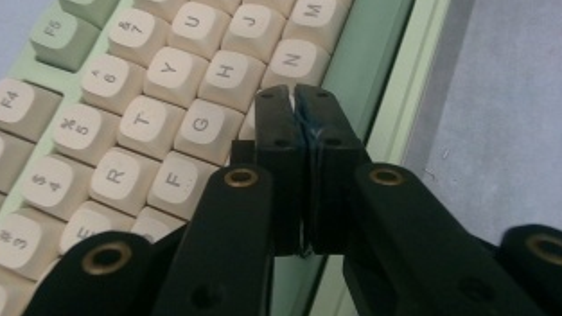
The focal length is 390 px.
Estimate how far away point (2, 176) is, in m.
0.12
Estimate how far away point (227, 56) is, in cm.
12.5
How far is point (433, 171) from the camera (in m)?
0.13
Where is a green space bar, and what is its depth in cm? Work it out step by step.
Location: (370, 38)
Endpoints: (340, 40), (394, 59)
Apparent size = sqrt((394 - 340)**2 + (59 - 40)**2) = 57 px
Actual size ~ 1.8 cm
Depth = focal length * actual size / apparent size = 390 * 1.8 / 57 = 12.3 cm
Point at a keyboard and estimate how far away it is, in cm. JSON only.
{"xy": [198, 15], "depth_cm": 13.2}
